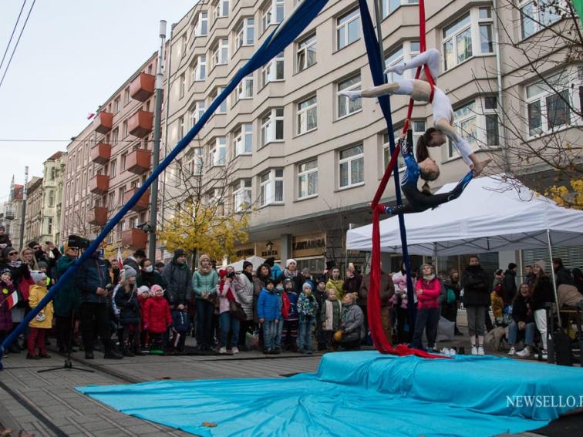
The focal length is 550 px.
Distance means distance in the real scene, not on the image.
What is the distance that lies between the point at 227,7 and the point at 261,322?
26832 mm

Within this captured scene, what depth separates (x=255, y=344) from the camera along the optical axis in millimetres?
12594

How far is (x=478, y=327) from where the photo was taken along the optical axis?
10770 millimetres

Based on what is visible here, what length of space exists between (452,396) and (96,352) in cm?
726

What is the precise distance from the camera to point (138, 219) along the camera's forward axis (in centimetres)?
4331

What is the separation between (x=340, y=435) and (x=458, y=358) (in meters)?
3.07

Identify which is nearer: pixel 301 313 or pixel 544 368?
pixel 544 368

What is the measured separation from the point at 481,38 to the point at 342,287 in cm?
969

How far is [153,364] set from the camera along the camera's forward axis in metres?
9.25

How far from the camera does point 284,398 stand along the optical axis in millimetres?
6431

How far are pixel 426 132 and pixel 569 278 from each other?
5.67m

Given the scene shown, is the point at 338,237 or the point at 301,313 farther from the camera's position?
the point at 338,237

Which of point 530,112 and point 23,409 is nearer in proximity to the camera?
point 23,409

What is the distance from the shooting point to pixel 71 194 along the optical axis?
5980cm

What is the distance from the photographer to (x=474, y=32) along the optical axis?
56.9 feet

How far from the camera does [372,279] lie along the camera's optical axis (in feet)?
25.4

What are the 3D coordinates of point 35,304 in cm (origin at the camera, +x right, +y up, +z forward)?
(-466, -156, 1015)

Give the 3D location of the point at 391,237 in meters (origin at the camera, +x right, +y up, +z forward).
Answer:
(2.30, -0.44, 12.73)

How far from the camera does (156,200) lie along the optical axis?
676 inches

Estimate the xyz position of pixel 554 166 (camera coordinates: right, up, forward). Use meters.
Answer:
(4.61, 0.92, 9.70)

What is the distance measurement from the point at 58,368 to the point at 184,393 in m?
2.80

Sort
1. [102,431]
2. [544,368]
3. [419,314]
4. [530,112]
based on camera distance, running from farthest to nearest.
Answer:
[530,112] → [419,314] → [544,368] → [102,431]

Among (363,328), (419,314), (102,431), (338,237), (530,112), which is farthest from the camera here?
(338,237)
